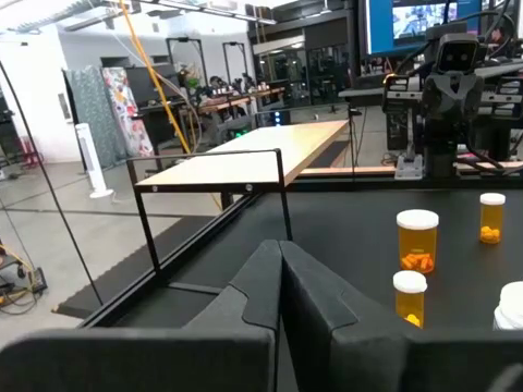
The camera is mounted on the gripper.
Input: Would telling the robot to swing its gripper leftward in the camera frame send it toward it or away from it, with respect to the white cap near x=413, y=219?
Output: away from it
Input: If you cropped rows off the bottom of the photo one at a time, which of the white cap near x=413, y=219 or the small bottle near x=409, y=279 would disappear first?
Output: the small bottle
